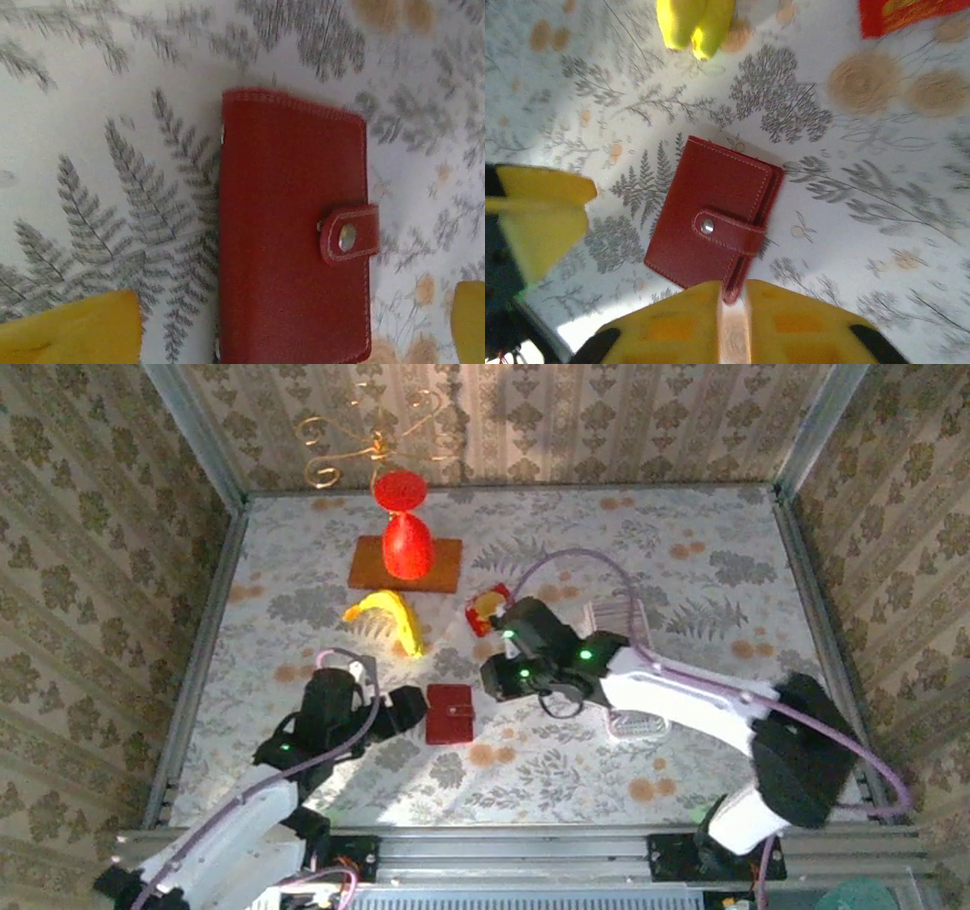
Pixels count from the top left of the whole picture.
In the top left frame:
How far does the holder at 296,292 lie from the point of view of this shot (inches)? 6.0 inches
